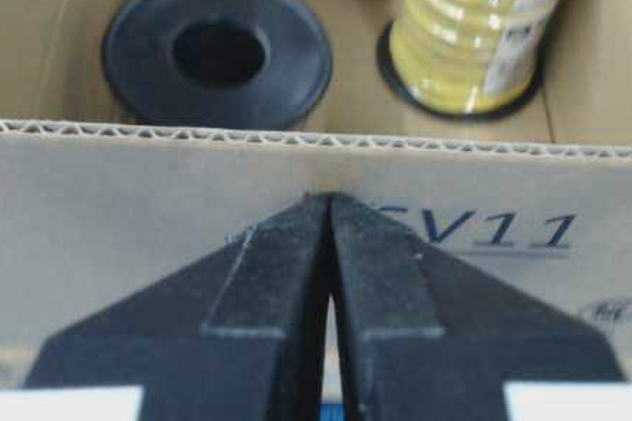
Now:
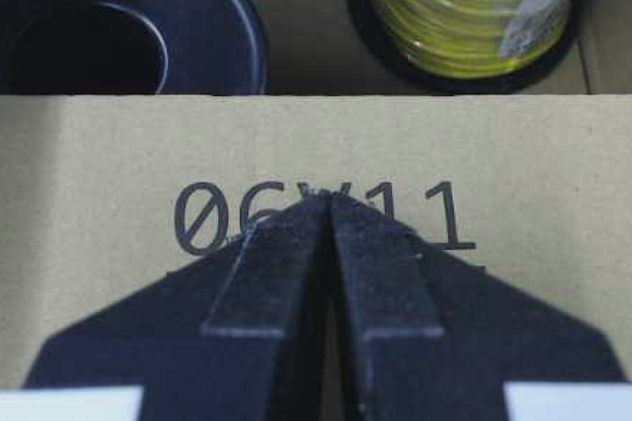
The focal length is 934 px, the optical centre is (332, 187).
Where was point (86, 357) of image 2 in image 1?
on the gripper
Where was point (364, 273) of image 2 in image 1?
on the gripper
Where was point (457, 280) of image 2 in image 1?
on the gripper
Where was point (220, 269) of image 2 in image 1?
on the gripper
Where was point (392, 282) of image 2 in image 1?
on the gripper
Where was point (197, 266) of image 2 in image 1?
on the gripper
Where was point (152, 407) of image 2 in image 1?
on the gripper
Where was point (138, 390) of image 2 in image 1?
on the gripper
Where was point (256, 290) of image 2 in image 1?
on the gripper
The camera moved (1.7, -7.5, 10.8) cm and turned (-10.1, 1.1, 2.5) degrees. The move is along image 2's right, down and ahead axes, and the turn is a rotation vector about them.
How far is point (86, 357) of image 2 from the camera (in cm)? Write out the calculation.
In image 1: it moves with the camera, so can't triangulate
Estimated depth ≈ 9.0 cm
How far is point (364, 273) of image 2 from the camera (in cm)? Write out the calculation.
In image 1: it moves with the camera, so can't triangulate
Estimated depth ≈ 11.5 cm
